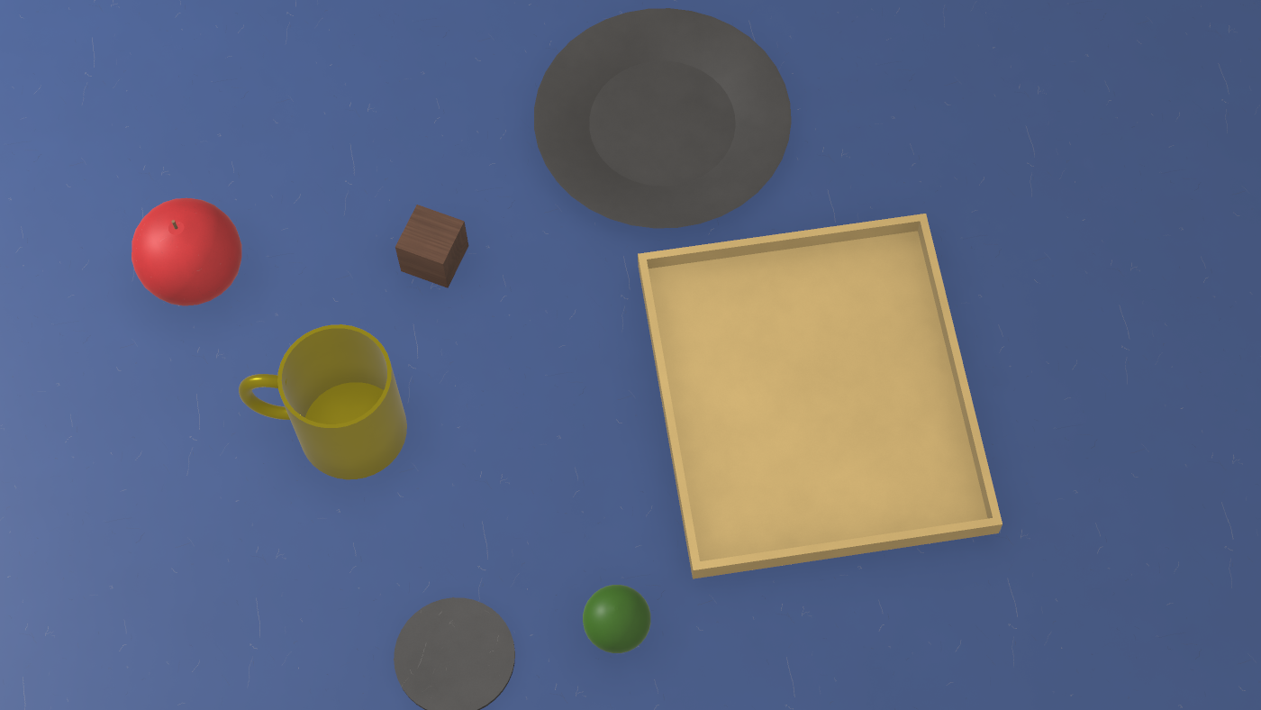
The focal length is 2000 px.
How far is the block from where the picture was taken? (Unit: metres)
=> Roughly 1.55 m from the viewpoint.
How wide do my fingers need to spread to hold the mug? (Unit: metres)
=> Probably around 0.12 m.
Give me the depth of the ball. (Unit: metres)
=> I'd say 1.42 m.
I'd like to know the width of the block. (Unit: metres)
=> Close to 0.05 m.
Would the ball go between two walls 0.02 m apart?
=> No.
